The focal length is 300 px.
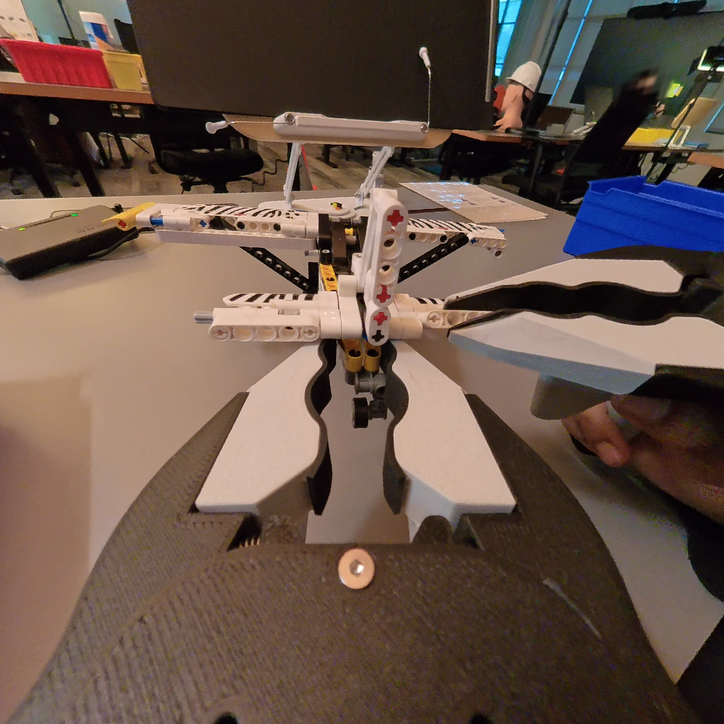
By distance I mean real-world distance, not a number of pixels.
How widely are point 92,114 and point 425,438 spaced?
6.192 feet

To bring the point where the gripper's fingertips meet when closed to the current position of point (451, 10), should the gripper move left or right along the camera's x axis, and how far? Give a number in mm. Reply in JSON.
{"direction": "right", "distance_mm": 118}

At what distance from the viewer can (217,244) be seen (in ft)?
0.559

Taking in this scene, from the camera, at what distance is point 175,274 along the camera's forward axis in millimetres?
347

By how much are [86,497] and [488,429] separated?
212mm

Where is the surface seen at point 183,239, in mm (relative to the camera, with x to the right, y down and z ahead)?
(-96, -66, 164)

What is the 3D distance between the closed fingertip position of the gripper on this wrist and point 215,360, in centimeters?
15.9

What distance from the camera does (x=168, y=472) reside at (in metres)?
0.070

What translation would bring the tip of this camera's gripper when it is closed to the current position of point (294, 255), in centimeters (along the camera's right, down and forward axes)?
(-9.2, -13.0, 26.1)

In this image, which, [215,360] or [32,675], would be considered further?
[215,360]

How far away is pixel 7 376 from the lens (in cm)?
22.1

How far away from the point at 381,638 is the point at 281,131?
457mm

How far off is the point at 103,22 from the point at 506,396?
222.7cm

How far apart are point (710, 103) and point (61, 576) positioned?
4.877m

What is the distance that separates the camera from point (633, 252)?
5.54 inches

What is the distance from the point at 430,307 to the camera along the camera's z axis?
0.124 meters

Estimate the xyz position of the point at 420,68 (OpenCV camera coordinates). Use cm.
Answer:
(7.8, -39.4, 40.7)

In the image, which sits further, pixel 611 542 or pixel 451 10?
pixel 451 10

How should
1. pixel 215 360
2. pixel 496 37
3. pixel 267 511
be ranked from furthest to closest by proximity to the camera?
pixel 496 37, pixel 215 360, pixel 267 511

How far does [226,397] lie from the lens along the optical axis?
0.226 meters

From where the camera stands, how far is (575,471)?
20.8 cm

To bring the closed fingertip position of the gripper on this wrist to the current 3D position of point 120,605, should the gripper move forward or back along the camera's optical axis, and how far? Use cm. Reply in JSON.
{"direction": "back", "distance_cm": 10.4}

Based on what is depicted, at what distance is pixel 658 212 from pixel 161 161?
2.257 metres

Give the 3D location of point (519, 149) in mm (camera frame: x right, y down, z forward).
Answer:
(1203, -1617, 2316)

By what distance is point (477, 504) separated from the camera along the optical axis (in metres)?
0.064

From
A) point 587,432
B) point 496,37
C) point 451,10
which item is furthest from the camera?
point 496,37

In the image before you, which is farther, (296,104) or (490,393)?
(296,104)
